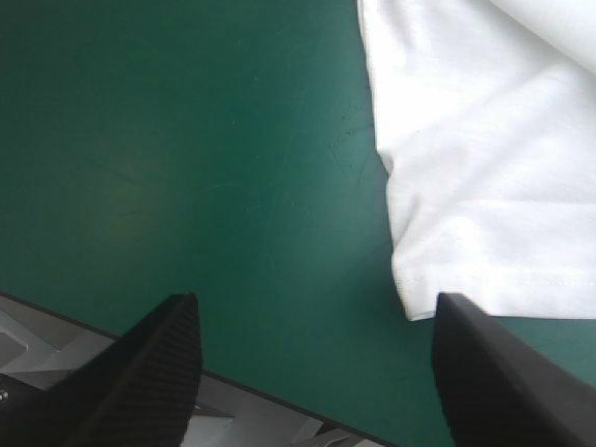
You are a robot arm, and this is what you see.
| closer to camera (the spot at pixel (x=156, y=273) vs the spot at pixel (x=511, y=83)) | The spot at pixel (x=511, y=83). |
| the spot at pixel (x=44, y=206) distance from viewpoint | 30 cm. |
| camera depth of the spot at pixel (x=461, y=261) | 23 cm. |
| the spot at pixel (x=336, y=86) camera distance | 26 cm. |
